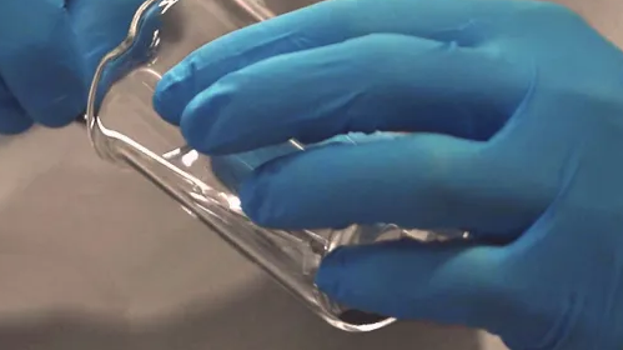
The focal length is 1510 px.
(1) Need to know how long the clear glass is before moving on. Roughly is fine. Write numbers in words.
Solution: five inches
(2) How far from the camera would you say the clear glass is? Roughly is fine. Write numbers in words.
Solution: eighteen inches
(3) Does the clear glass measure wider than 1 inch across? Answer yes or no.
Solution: yes
